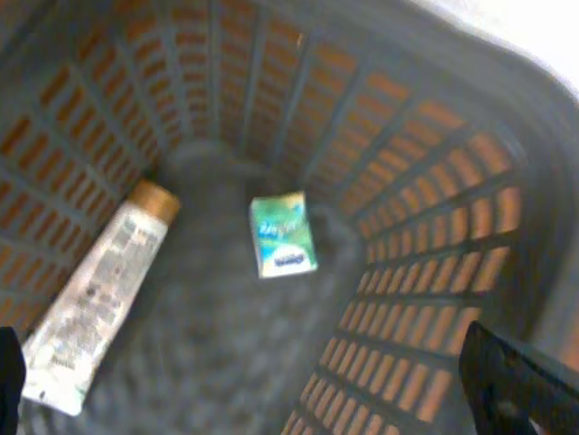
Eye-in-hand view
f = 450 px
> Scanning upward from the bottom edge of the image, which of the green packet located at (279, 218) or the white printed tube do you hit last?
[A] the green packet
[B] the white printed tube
[A]
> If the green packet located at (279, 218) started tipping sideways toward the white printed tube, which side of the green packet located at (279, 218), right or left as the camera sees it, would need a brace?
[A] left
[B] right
[A]
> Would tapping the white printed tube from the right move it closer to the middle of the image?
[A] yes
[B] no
[B]
